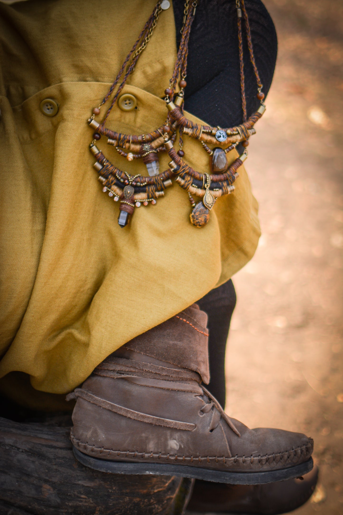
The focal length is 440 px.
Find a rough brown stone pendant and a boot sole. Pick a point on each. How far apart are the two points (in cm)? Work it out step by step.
Rough brown stone pendant: at (126, 206), depth ~ 48.2 cm
Boot sole: at (194, 470), depth ~ 50.2 cm
Offset in the image plane ~ 30.9 cm
Depth offset = 50.2 - 48.2 = 2.0 cm
Distance = sqrt(offset in the image plane**2 + depth offset**2) = sqrt(30.9**2 + 2.0**2) = 31.0 cm
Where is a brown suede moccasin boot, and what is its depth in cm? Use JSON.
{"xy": [175, 415], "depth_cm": 49.7}
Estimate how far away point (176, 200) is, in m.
0.496
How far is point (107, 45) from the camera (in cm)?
46.9
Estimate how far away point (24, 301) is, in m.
0.480
